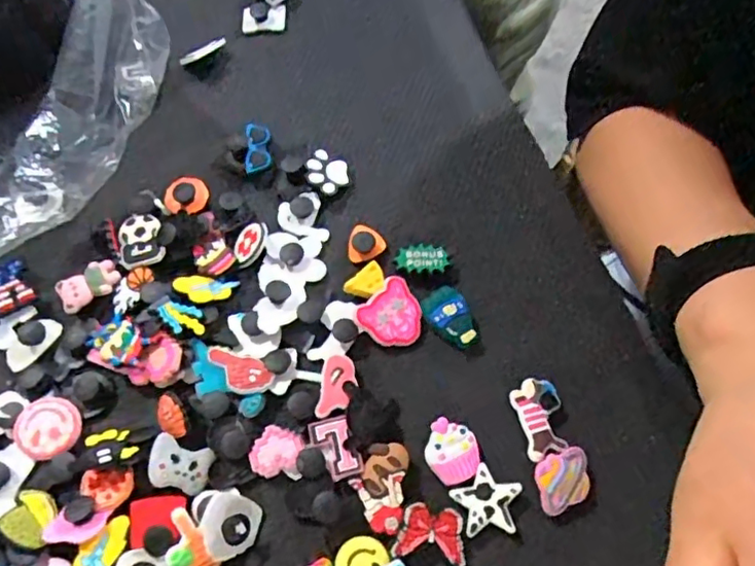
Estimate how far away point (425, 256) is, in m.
0.292
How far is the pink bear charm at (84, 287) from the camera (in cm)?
29.0
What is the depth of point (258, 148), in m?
0.319
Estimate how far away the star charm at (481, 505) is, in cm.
24.6
